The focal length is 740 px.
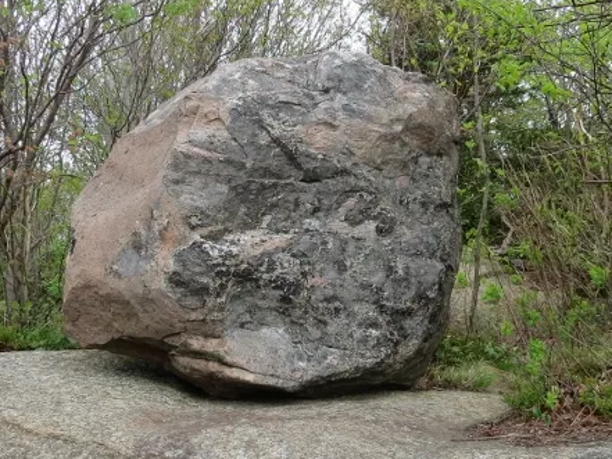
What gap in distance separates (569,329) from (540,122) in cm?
626

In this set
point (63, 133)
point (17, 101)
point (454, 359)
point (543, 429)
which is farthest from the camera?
point (63, 133)

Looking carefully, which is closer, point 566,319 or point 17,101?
point 566,319

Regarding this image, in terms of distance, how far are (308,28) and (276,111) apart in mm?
5441

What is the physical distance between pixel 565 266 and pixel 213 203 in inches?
106

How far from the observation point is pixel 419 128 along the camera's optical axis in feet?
18.9

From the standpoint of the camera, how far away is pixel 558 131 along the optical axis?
8038mm

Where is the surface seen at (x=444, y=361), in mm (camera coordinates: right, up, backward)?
(1192, -1132, -6380)

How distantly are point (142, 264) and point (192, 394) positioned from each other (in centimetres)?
101

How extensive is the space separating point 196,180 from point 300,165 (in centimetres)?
79

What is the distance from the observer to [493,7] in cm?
563

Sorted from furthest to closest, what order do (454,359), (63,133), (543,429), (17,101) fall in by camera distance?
(63,133)
(17,101)
(454,359)
(543,429)

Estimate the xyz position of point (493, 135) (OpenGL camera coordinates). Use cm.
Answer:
(265, 134, -1046)

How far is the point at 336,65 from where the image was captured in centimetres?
576

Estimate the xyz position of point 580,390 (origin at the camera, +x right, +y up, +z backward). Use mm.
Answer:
(1720, -1007, -4669)

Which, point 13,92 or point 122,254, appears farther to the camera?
point 13,92

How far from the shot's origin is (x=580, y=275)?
225 inches

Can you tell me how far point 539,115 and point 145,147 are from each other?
6.79m

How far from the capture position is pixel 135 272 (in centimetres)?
505

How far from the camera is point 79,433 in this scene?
4.22 meters

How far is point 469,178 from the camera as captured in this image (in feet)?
34.9

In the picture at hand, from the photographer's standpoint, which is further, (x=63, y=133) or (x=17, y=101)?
(x=63, y=133)

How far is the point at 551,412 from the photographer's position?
15.3ft
